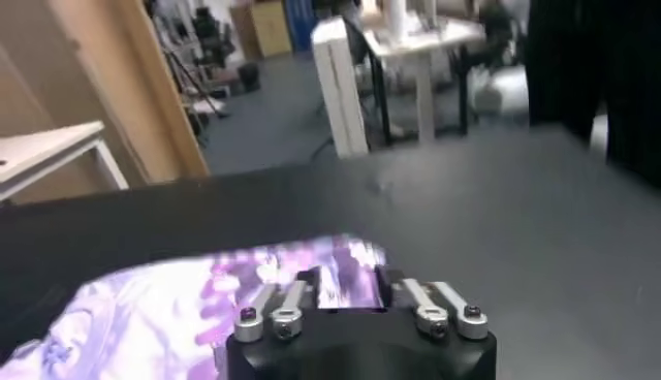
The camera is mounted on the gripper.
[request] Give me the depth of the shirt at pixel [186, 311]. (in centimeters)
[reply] That's 25.0 cm.
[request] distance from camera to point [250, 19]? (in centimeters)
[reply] Estimated at 705.9 cm.
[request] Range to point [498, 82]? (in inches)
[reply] 93.5 in, roughly.
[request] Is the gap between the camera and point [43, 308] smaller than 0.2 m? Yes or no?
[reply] no
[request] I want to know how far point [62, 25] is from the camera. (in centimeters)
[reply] It's 162.7 cm away.
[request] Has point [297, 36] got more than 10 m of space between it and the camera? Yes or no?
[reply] no
